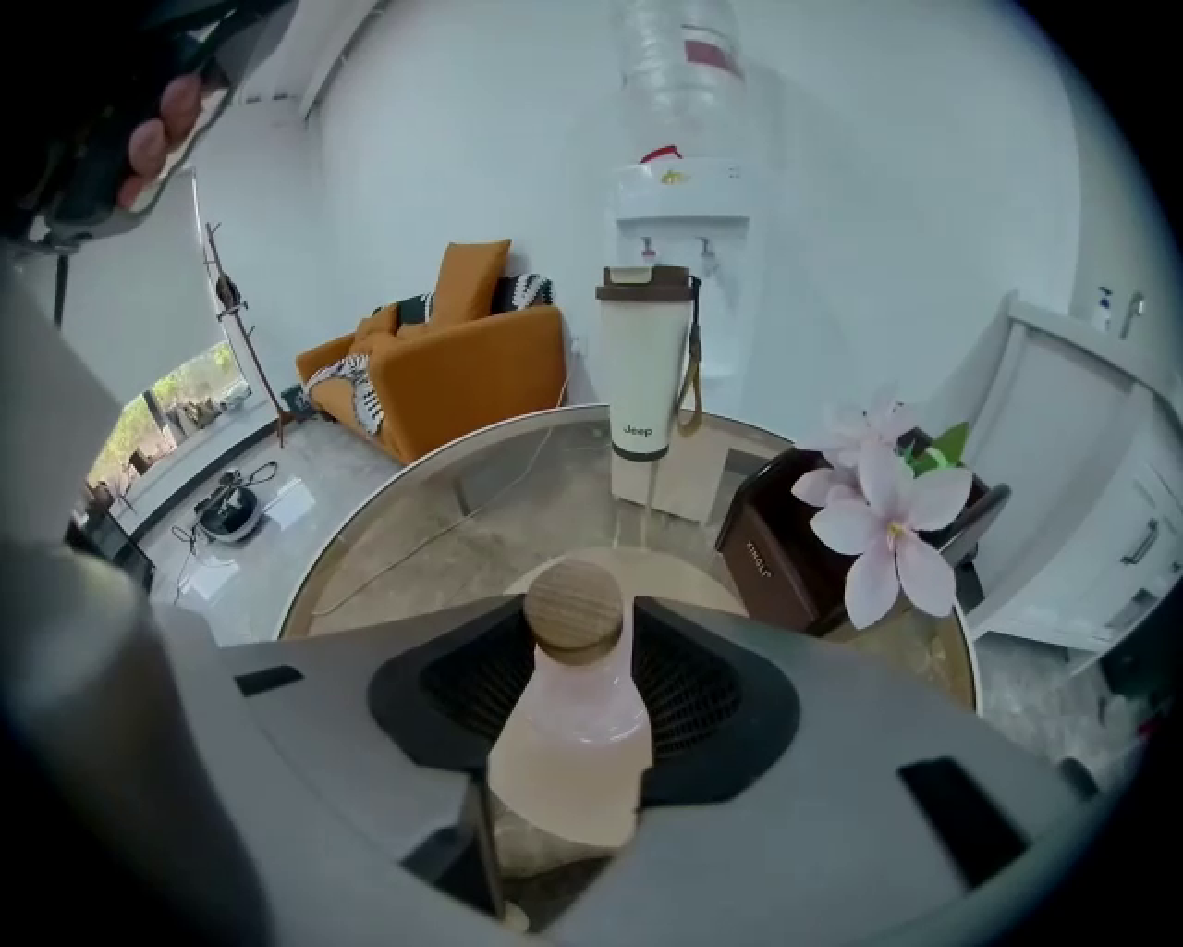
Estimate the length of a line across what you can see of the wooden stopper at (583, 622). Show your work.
Actual span ≈ 3.4 cm
Edge pixels: (549, 566), (602, 654)
Span in the image = √((602 − 549)² + (654 − 566)²) = 103 px
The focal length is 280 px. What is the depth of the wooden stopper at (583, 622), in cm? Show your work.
Depth = focal length × actual span ÷ span in the image = 280 × 3.4 ÷ 103 = 9.2 cm
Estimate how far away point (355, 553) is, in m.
0.240
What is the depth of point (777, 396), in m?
0.731
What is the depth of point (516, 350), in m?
0.823
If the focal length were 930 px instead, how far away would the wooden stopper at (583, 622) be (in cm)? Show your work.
Depth = focal length × actual span ÷ span in the image = 930 × 3.4 ÷ 103 = 30.7 cm
